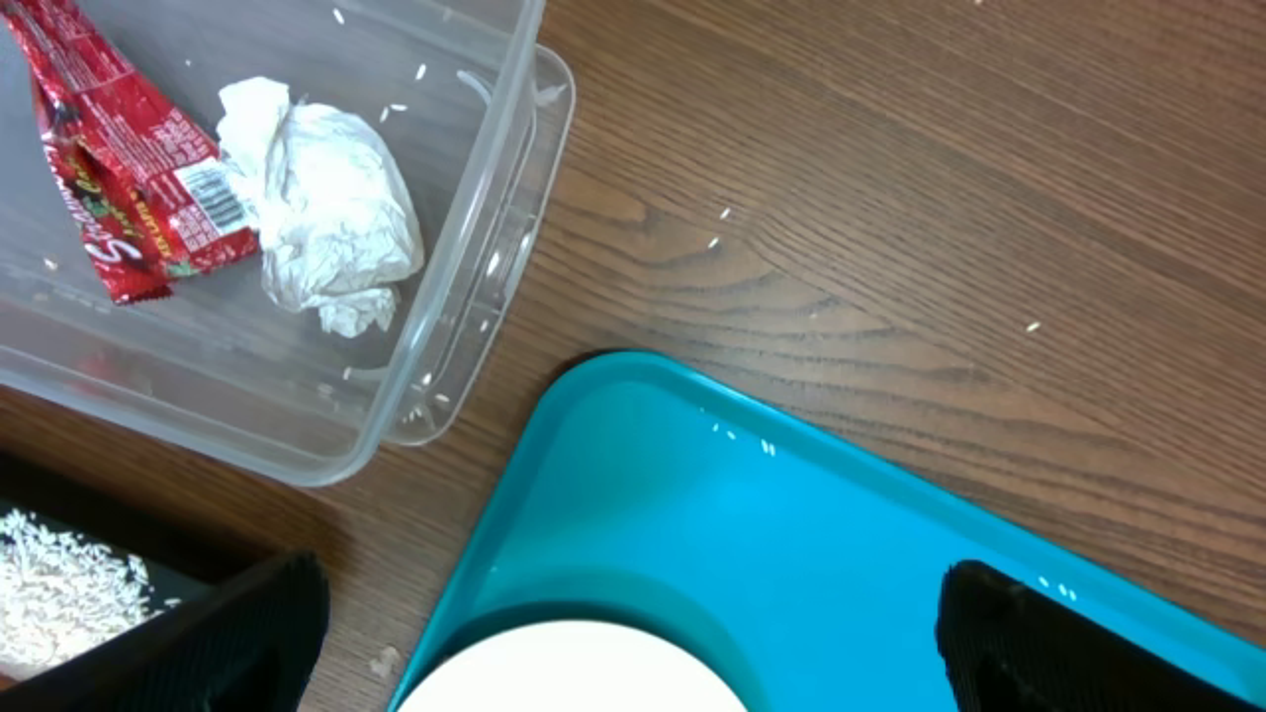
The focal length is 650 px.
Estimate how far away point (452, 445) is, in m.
0.30
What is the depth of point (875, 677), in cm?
31.4
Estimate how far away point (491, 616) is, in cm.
30.4
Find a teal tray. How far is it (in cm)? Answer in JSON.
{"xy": [693, 521], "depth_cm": 30.6}
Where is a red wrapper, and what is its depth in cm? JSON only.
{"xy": [133, 159], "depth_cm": 23.9}
